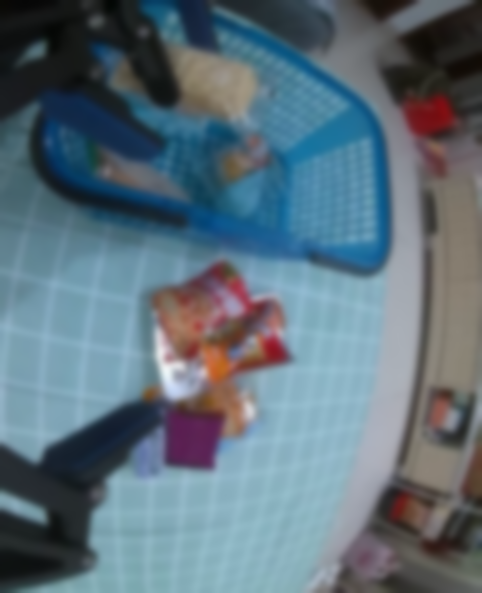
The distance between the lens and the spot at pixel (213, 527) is 26.0cm.
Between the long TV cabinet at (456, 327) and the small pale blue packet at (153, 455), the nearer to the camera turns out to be the small pale blue packet.
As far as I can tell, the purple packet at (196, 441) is 23.2cm from the camera.
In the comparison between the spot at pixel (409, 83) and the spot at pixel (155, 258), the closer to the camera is the spot at pixel (155, 258).
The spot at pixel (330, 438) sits 34.3cm from the camera.
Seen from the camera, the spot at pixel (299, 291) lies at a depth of 31.4cm.
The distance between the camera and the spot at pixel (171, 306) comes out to 23.2cm.
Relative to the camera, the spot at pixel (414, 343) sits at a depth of 119.4cm.
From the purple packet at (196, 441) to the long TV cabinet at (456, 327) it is 134.3cm.
